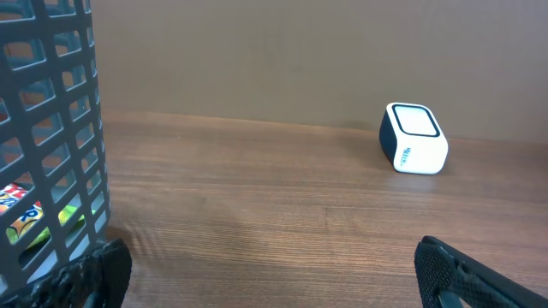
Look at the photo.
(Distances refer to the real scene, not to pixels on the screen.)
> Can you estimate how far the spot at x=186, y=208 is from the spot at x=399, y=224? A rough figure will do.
28 centimeters
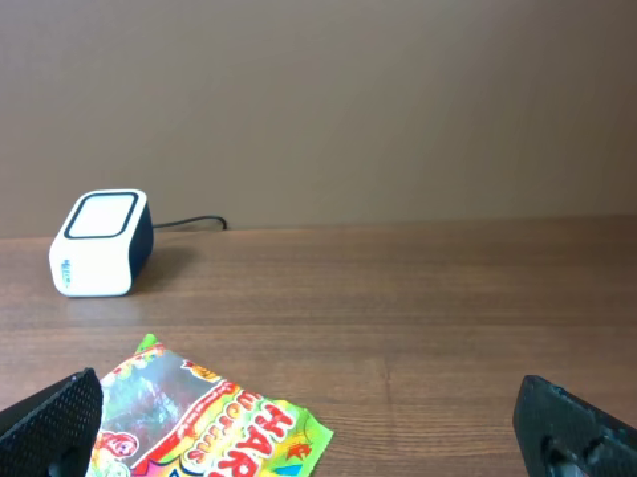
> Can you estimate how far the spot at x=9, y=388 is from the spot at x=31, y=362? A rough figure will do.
3 centimeters
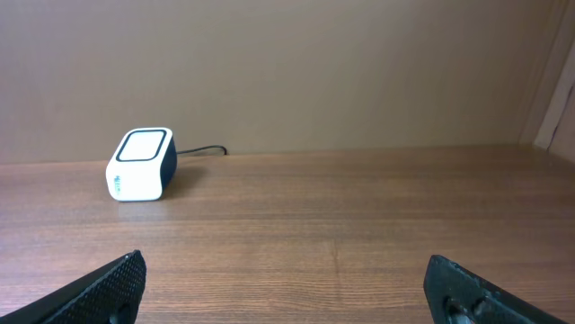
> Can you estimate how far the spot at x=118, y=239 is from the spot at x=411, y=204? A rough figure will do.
43 centimeters
